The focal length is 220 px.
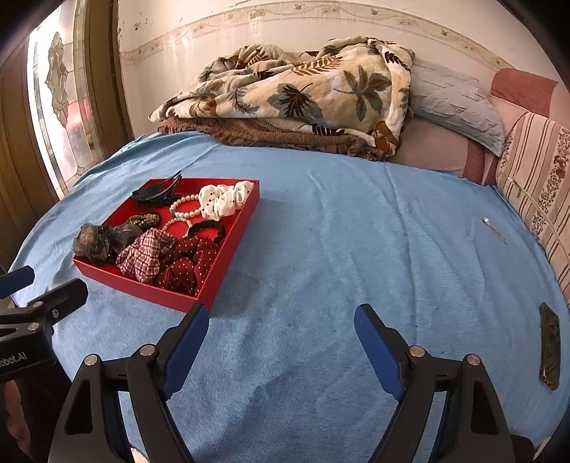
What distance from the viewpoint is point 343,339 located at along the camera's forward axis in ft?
0.62

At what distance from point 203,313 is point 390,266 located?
0.24 meters

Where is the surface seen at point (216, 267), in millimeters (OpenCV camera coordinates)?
(-68, 23, 220)

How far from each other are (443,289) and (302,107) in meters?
0.50

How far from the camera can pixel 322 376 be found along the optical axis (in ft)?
0.53

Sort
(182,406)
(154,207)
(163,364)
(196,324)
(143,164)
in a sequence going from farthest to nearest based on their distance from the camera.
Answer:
(143,164), (154,207), (182,406), (196,324), (163,364)

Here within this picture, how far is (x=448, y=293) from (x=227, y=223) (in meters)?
0.32

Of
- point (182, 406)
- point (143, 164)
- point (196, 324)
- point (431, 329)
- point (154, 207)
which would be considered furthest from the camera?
point (143, 164)

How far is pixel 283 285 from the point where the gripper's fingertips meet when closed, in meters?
0.11

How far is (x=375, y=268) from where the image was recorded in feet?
0.85

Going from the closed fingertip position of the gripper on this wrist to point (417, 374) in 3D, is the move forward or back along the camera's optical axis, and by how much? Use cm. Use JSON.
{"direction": "back", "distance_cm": 7.3}

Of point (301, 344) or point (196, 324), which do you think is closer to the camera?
point (196, 324)

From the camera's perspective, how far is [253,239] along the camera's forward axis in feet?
0.98

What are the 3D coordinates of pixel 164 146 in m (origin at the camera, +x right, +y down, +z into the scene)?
(-0.387, -0.328, 0.599)

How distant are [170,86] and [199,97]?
0.49m

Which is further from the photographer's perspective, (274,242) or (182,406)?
(274,242)

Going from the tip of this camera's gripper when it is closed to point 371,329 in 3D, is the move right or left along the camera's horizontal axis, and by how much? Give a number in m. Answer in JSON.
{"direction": "right", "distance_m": 0.041}

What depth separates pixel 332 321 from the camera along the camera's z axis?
0.675ft

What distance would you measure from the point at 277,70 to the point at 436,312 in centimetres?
70.9

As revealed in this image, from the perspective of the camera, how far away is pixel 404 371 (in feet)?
0.20

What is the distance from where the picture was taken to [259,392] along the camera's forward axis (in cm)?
15.2

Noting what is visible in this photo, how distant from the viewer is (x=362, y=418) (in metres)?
0.13

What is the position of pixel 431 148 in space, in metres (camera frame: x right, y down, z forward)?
(0.441, -0.284, 0.482)

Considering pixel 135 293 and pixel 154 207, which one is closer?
pixel 135 293

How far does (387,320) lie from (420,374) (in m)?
0.16

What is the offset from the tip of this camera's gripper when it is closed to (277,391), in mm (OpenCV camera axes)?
(-4, 85, 24)

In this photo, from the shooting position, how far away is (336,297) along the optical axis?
228 mm
